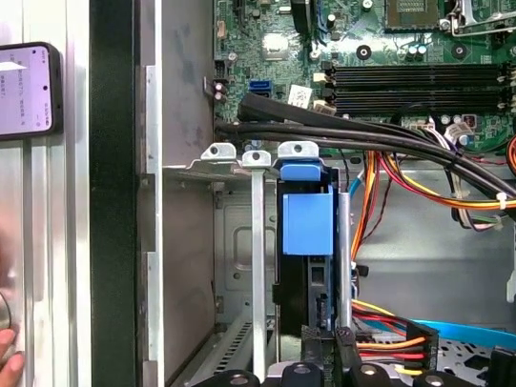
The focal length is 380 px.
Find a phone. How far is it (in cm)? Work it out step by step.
Pixel: (28, 91)
Edges: (31, 43), (31, 136)
Size in the image = 136 − 43 = 93 px
True size ≈ 7.9 cm
Depth = focal length × true size / size in the image = 380 × 7.9 / 93 = 32.3 cm
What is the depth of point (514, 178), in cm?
29.4
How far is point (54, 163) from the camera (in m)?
0.329
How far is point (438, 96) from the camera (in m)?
0.289
